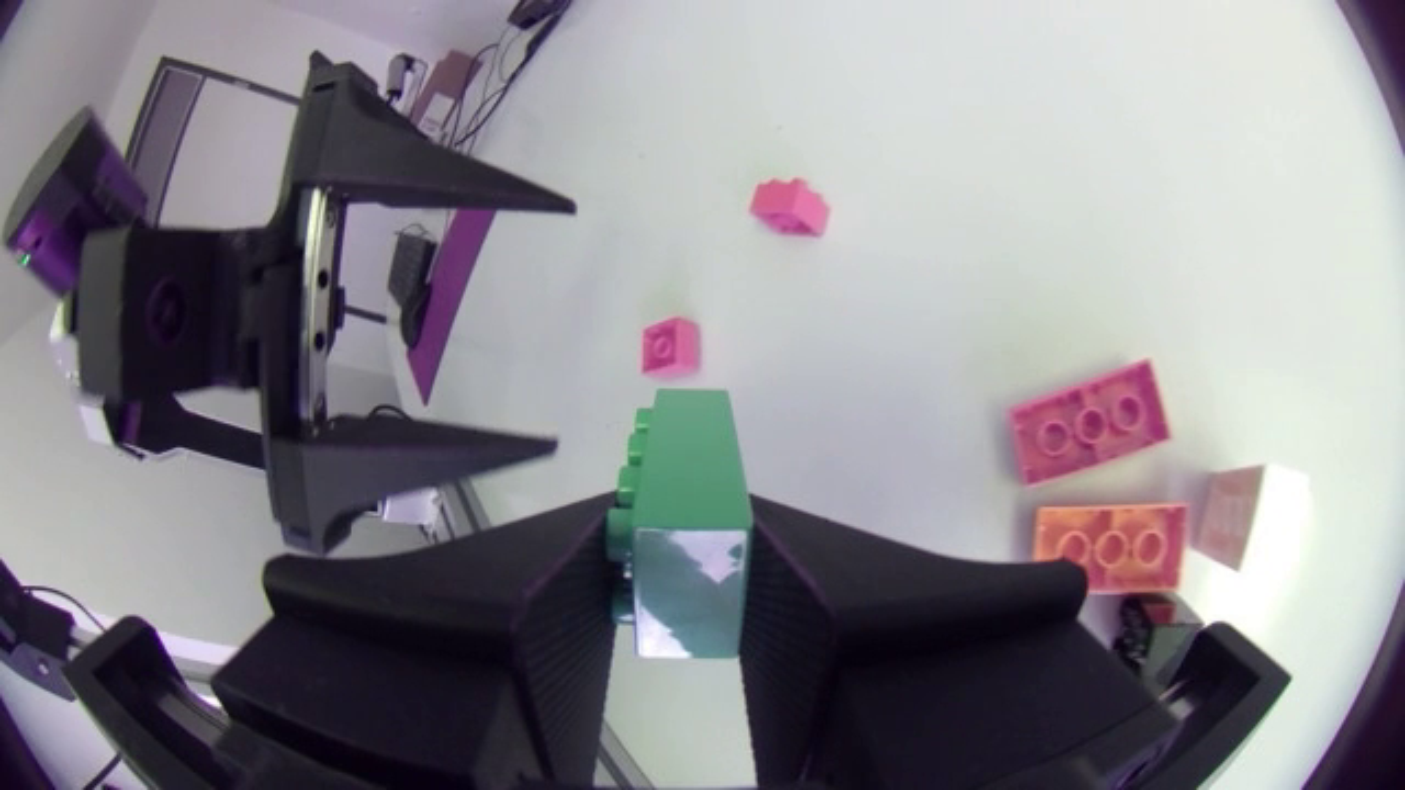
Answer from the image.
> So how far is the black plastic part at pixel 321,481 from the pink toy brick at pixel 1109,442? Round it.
26 cm
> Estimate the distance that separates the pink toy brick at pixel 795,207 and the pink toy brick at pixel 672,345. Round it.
11 cm
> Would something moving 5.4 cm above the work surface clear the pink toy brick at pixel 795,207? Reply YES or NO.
YES
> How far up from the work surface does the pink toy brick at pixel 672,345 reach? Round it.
2 cm
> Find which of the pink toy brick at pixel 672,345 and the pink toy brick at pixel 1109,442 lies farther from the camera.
the pink toy brick at pixel 672,345
